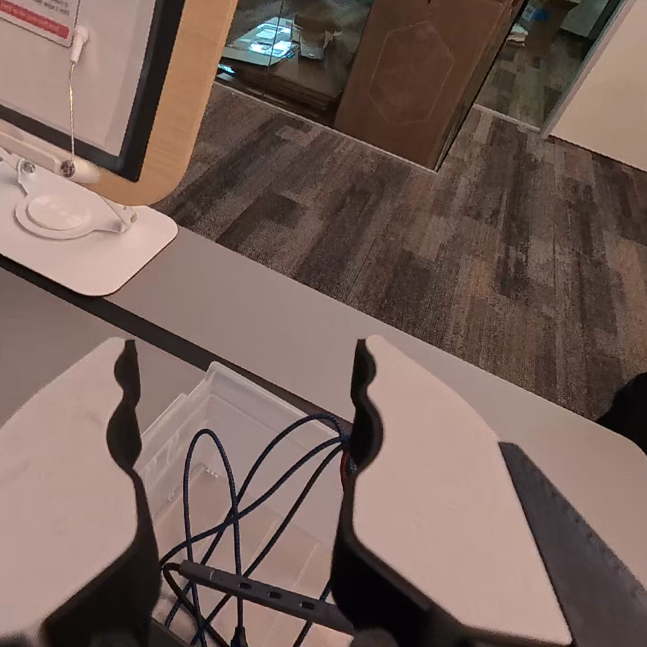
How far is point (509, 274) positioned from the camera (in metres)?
2.249

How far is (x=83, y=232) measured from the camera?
514mm

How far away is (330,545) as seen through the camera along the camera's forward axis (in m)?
0.368

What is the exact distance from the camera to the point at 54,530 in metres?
0.067

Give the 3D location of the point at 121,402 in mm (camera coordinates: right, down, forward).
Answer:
(-41, 16, 96)

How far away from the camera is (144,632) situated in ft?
0.662

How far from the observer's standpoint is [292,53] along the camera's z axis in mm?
3025

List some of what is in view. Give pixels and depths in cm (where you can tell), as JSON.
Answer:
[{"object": "clear plastic tray", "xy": [236, 399]}, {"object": "cardboard box", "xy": [431, 27], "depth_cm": 242.1}, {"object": "slim grey hub", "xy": [268, 594], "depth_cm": 23.1}, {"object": "document stand", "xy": [53, 222], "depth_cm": 50.4}]

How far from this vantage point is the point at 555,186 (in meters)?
3.113

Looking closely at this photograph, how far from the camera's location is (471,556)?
72 millimetres

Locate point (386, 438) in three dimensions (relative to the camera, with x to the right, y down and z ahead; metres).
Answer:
(0.010, 0.022, 0.094)
